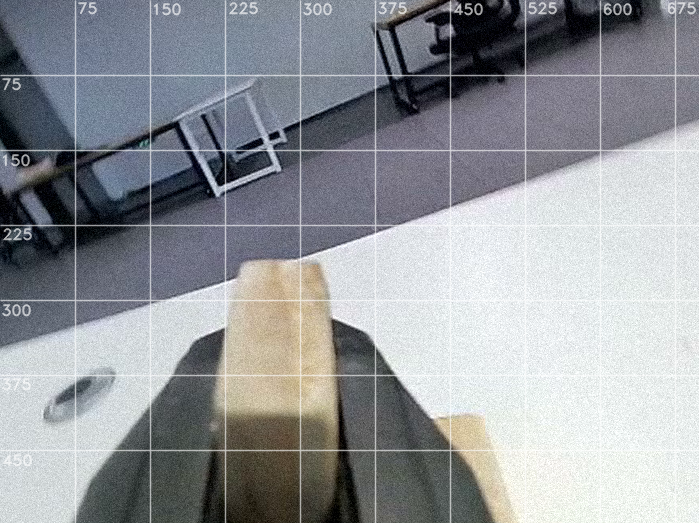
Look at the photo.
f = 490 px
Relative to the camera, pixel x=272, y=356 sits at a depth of 7 centimetres.
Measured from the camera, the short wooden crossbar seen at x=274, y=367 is 6 centimetres away.
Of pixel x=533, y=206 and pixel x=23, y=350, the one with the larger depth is pixel x=23, y=350.
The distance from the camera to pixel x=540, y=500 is 17 centimetres.
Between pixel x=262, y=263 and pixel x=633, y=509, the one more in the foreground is pixel x=262, y=263.
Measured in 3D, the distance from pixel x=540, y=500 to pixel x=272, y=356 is 15 centimetres.
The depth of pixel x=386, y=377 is 7 centimetres.
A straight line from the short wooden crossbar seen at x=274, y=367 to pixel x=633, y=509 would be 15 centimetres long.
